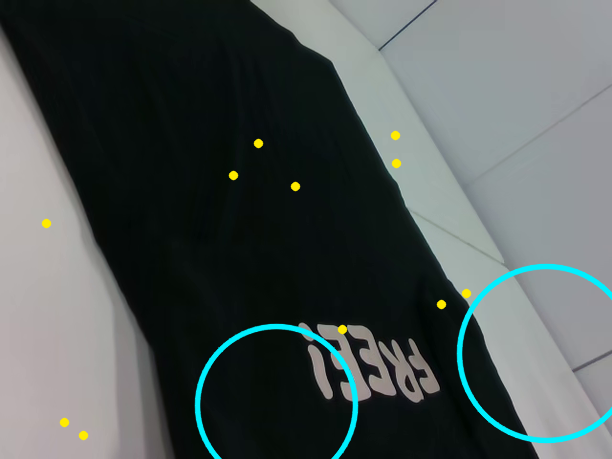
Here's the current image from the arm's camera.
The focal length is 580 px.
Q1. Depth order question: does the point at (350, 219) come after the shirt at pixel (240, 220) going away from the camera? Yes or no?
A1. yes

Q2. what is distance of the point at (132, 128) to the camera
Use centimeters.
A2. 34.2 centimeters

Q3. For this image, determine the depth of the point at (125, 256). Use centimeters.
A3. 27.8 centimeters

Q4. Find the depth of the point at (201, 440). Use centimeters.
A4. 24.3 centimeters

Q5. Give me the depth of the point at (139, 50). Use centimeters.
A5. 40.5 centimeters

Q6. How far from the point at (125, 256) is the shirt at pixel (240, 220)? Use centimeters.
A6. 11.6 centimeters

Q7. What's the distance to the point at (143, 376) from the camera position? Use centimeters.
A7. 25.2 centimeters

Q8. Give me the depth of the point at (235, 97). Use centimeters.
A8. 49.1 centimeters

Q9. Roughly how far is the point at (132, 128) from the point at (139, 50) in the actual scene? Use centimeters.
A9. 9.2 centimeters

